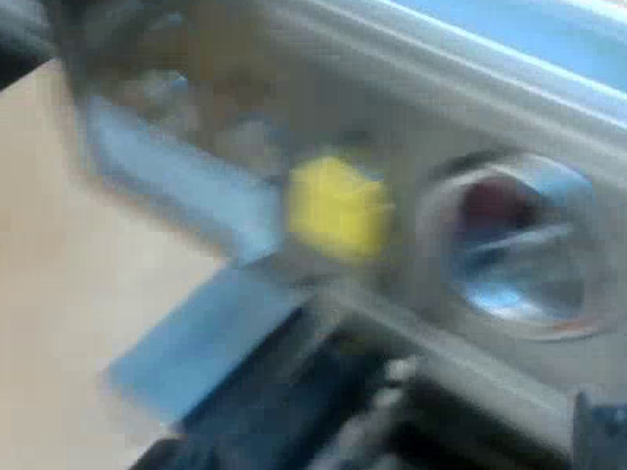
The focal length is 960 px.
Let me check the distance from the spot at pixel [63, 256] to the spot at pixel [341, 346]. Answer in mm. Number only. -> 211
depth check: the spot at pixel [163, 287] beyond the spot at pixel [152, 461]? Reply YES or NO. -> YES
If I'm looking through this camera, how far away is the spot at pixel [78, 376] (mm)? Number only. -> 525
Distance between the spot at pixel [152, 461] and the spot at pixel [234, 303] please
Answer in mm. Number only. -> 376
